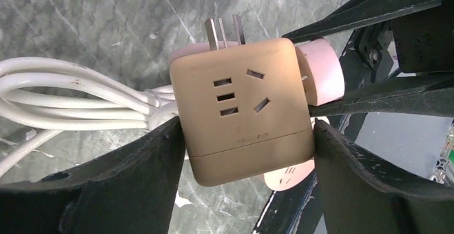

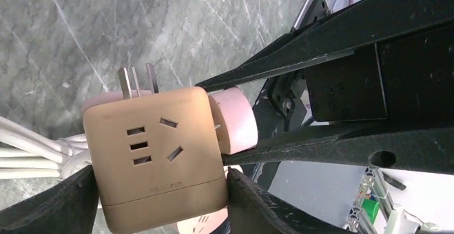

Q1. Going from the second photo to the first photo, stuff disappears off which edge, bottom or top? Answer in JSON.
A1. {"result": "top"}

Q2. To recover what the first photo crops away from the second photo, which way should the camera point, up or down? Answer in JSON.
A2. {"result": "up"}

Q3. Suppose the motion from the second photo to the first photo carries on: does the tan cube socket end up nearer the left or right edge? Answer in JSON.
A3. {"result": "right"}

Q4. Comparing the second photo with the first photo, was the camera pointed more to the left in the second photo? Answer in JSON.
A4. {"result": "no"}

